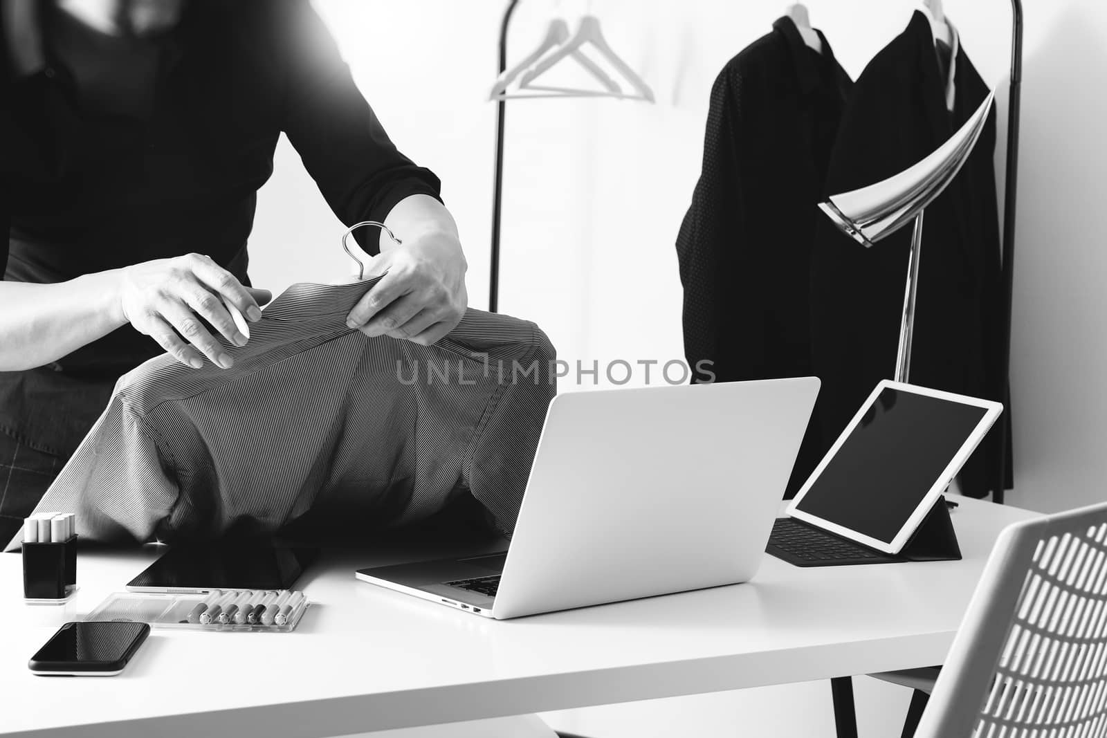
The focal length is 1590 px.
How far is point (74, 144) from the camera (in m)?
2.00
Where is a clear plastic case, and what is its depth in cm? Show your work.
Pixel: (186, 608)
Edges: (93, 610), (302, 616)
Apparent size = √((302 - 93)² + (616 - 610)²) = 209 px
Actual size ≈ 19.8 cm
Distance from the camera = focal length × actual size / apparent size = 1590 × 19.8 / 209 = 150.6 cm
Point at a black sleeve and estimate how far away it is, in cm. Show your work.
Pixel: (712, 236)
Edges: (701, 380), (728, 66)
Apparent size = √((728 - 701)² + (380 - 66)²) = 315 px
Actual size ≈ 53.4 cm
Distance from the camera = focal length × actual size / apparent size = 1590 × 53.4 / 315 = 269.5 cm
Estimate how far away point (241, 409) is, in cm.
162.9
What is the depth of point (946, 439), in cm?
189.7
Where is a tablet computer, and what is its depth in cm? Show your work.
Pixel: (892, 464)
Edges: (815, 526), (974, 398)
Apparent size = √((974 - 815)² + (526 - 398)²) = 204 px
Actual size ≈ 24.9 cm
Distance from the camera = focal length × actual size / apparent size = 1590 × 24.9 / 204 = 194.1 cm
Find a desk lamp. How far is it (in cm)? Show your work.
Pixel: (903, 209)
Edges: (897, 380), (990, 94)
Apparent size = √((990 - 897)² + (380 - 94)²) = 301 px
Actual size ≈ 38.9 cm
Distance from the camera = focal length × actual size / apparent size = 1590 × 38.9 / 301 = 205.5 cm
